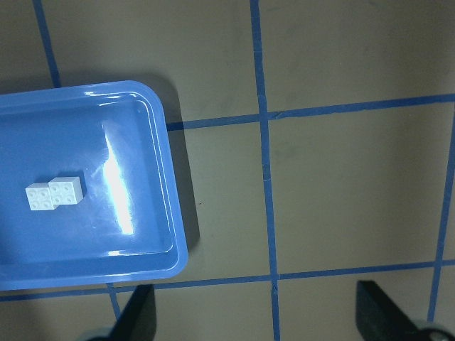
jaw tips to the tray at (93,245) forward along the tool axis (cm): 30.7
L/R of the tray w.r.t. gripper: left
